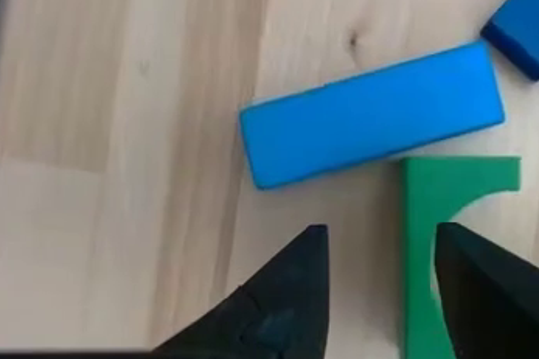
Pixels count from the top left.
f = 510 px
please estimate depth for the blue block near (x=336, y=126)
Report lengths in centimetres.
14.5 cm.

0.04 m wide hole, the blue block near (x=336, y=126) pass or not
Yes.

